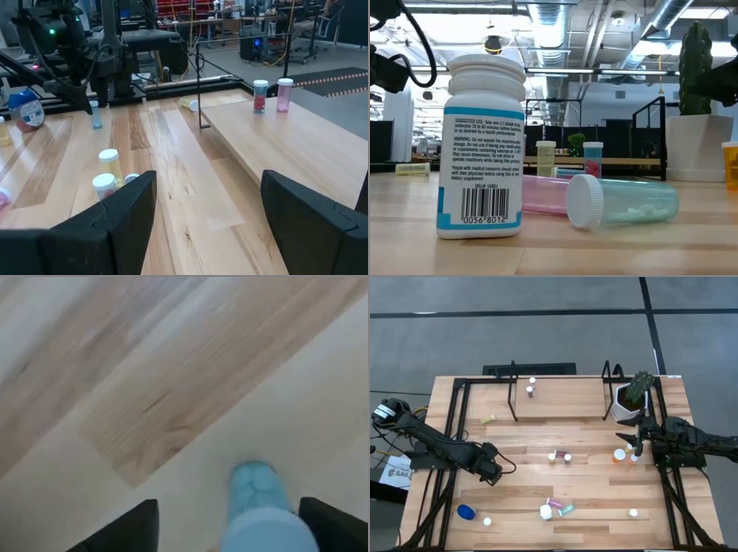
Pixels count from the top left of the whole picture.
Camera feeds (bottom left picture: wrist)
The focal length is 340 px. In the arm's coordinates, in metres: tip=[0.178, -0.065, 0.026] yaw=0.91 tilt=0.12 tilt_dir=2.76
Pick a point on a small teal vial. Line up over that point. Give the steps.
Small teal vial: pixel (266, 537)
Going straight down, the gripper lands at: (229, 514)
Gap right in the picture ≈ 0.008 m
Gap up in the picture ≈ 0.003 m
Picture right, in the arm's axes = (cos(yaw), sin(yaw)) = (cos(0.91), sin(0.91)) = (0.614, 0.790)
Picture up, in the arm's axes = (-sin(yaw), cos(yaw)) = (-0.790, 0.614)
Move = gap right · picture right + gap up · picture up = 0.008 · (0.614, 0.790) + 0.003 · (-0.790, 0.614) = (0.003, 0.008) m
Goal = tip + move = (0.178, -0.065) + (0.003, 0.008) = (0.181, -0.057) m
Length of the move = √(0.003² + 0.008²) = 0.009 m
Lined up to begin with (within 0.02 m)? 0.009 < 0.02, so yes
